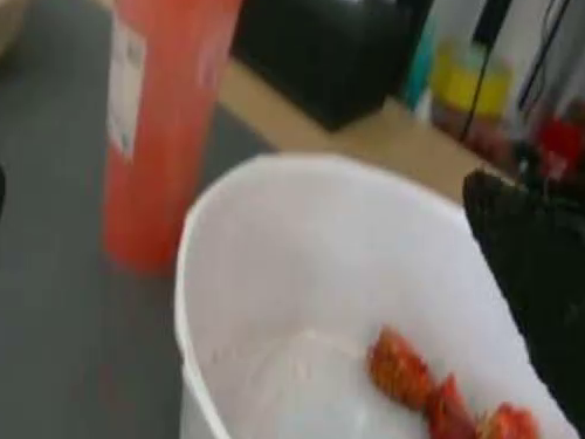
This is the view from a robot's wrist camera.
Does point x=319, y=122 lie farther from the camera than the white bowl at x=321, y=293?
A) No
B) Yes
B
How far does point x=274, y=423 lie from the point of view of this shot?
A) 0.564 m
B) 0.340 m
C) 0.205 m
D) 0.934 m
B
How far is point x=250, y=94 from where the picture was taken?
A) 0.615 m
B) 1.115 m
A
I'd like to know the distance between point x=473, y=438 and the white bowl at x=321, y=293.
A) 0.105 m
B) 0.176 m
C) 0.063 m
A
